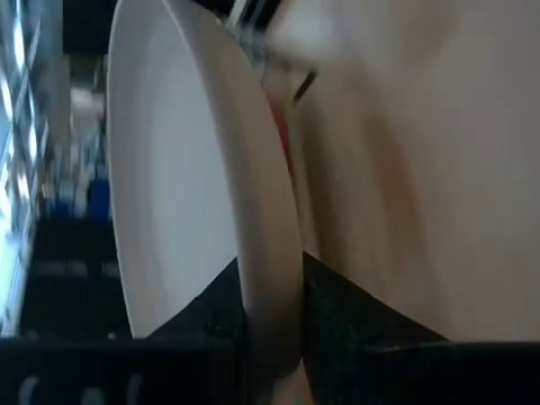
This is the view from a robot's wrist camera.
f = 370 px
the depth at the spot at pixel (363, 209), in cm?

30.1 centimeters

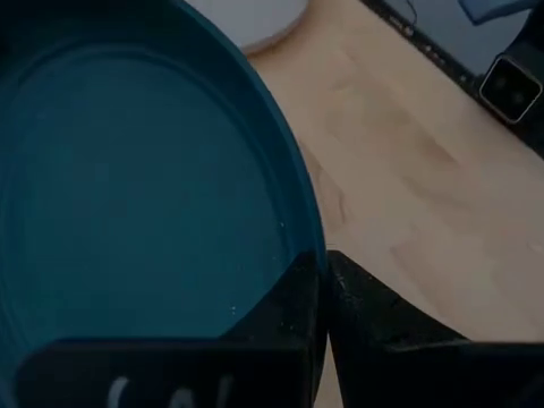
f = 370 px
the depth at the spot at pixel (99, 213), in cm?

14.9 centimeters

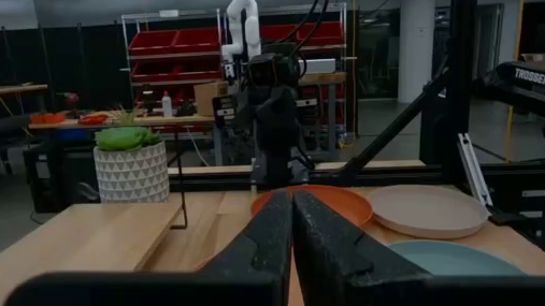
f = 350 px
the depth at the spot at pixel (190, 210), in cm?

67.0 centimeters

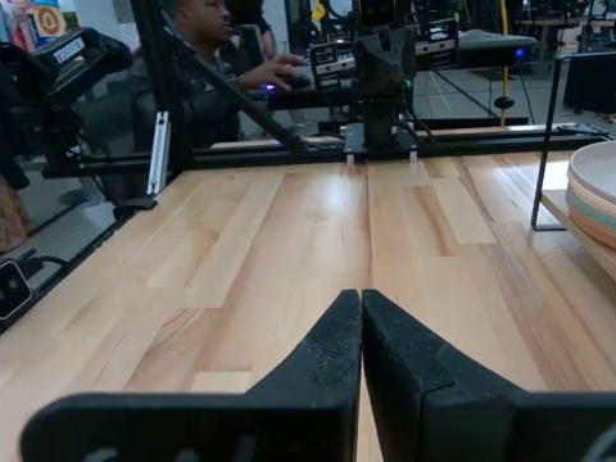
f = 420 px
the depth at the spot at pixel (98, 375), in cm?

31.8 centimeters

